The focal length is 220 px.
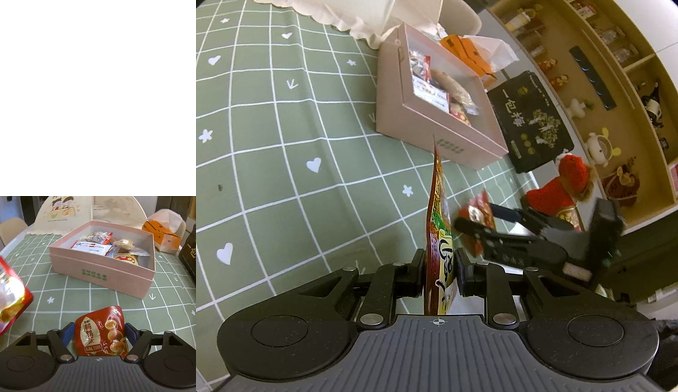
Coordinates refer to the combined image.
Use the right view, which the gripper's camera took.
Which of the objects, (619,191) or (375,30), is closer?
(375,30)

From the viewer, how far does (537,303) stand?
2.68 inches

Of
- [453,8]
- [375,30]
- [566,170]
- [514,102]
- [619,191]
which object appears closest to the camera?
[375,30]

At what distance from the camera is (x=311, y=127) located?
0.604 feet

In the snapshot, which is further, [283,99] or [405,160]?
[405,160]

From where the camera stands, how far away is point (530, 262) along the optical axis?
20.1 cm

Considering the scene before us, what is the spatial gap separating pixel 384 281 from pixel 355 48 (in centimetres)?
33.7

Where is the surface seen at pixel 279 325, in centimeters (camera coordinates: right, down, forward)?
(-4.8, 3.8, 4.8)

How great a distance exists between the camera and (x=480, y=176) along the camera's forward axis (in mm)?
377

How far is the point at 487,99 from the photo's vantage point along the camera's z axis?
37.9cm

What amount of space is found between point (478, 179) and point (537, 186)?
0.335m

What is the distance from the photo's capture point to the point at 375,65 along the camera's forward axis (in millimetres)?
283

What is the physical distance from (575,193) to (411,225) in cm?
36.8

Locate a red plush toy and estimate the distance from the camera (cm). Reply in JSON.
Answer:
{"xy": [566, 184], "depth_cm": 42.1}

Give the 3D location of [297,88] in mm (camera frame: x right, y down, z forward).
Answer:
(-147, -117, 182)

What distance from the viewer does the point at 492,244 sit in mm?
218

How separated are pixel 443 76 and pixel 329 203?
29.6 centimetres

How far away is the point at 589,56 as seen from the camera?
1.009 metres
